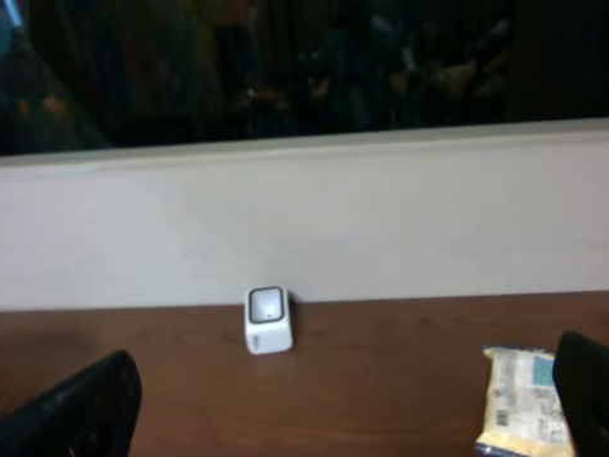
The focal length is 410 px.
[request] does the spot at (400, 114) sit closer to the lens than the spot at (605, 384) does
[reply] nope
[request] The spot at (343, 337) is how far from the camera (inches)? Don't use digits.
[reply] thirty-four inches
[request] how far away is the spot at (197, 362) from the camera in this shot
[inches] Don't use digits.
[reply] thirty-four inches
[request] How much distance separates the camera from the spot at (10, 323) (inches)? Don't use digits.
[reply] forty-one inches
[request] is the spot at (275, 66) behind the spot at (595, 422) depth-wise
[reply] yep
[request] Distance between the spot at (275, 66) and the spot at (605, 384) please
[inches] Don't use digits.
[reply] thirty-six inches
